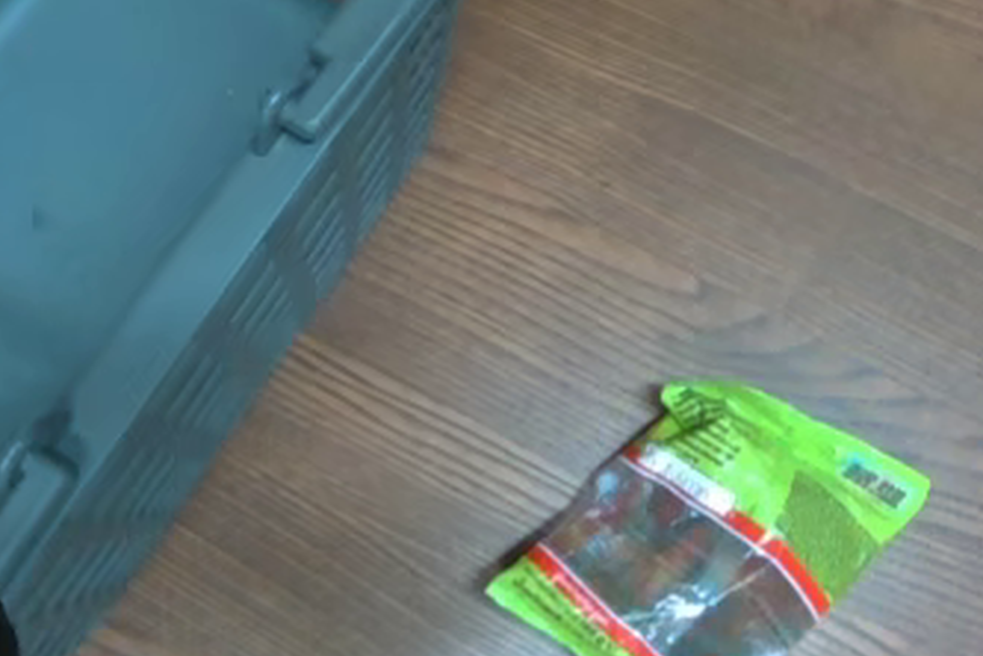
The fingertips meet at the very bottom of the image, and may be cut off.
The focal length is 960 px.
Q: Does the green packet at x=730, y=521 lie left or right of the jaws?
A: right
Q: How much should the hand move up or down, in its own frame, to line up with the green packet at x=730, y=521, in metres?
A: down: 0.209 meters
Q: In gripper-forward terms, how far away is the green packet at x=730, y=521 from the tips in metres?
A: 0.285 meters
